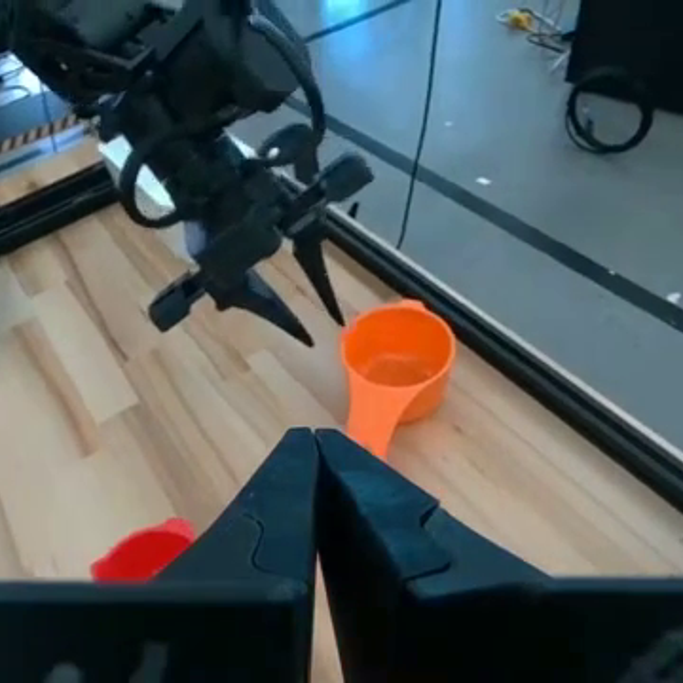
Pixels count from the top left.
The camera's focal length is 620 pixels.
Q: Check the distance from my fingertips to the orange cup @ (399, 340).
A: 404 mm.
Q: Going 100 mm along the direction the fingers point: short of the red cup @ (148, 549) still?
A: Yes.
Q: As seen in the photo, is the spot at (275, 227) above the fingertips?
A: Yes.
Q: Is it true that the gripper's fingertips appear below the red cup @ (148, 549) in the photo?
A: No.
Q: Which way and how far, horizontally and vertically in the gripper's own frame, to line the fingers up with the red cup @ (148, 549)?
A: 83 mm left, then 207 mm down.
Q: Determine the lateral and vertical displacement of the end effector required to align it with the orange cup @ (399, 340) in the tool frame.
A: 102 mm right, then 116 mm down.
